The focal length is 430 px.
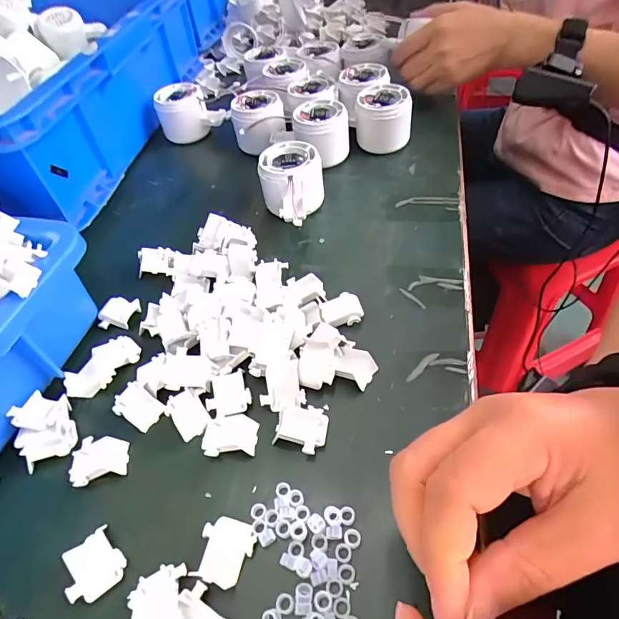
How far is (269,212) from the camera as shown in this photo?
1.389 feet

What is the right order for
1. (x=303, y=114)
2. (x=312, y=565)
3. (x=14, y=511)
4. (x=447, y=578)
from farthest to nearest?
(x=303, y=114) > (x=14, y=511) > (x=312, y=565) > (x=447, y=578)

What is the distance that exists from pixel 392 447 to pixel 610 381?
4.74 inches

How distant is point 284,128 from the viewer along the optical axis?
0.472m

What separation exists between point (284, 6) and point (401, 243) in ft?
1.633

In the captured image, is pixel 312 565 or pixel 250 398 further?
pixel 250 398

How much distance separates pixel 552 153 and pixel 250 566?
668 millimetres

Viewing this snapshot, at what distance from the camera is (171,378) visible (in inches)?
11.57

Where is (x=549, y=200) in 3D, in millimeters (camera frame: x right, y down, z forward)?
(359, -163, 646)

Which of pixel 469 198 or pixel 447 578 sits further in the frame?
pixel 469 198

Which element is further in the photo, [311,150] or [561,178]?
[561,178]

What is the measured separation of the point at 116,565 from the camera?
234 mm

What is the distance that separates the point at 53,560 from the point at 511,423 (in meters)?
0.253

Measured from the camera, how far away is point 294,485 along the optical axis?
0.253m

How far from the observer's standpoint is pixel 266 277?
357 mm

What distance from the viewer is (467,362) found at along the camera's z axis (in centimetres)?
29.4

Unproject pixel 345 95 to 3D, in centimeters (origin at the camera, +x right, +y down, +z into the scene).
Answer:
(3.9, -23.1, 46.5)

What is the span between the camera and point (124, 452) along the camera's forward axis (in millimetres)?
279

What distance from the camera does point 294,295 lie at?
342 mm

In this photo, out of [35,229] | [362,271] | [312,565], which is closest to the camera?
[312,565]

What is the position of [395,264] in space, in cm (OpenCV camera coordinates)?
(7.2, -3.8, 36.2)

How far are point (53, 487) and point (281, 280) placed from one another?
0.210m

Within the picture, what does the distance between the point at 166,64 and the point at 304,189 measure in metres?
0.328
